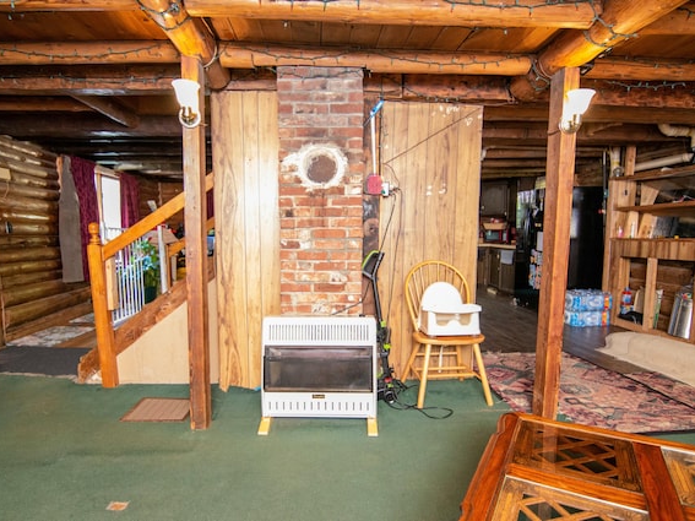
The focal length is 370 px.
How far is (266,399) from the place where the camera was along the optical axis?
2271mm

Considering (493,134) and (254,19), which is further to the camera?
(493,134)

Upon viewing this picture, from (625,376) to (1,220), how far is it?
6386 millimetres

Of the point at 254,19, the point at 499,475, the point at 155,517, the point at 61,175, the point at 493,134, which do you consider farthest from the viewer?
the point at 61,175

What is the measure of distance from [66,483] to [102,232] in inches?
220

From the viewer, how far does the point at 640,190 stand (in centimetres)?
482

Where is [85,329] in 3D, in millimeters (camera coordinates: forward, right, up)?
(4561, -3267, -853)

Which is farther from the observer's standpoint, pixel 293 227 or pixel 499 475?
pixel 293 227

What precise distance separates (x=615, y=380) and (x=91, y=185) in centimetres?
700

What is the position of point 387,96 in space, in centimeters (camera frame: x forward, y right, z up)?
(284, 31, 125)

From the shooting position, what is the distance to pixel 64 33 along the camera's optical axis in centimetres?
225

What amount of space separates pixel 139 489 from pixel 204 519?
41cm

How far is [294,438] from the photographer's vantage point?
7.19 ft

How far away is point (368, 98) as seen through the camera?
284 centimetres

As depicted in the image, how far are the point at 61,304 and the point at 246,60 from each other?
4637 millimetres

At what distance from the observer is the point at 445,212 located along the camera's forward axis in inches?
117

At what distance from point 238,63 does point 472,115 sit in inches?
69.5

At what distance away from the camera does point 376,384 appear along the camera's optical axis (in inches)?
95.2

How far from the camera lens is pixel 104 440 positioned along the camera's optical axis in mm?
2143

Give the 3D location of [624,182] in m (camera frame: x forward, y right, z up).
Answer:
(4.87, 3.56, 1.01)

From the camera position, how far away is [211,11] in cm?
180

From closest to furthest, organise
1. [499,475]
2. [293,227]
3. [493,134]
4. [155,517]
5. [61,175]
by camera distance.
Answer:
[499,475] < [155,517] < [293,227] < [493,134] < [61,175]

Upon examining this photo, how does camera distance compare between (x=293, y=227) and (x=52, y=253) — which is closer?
(x=293, y=227)
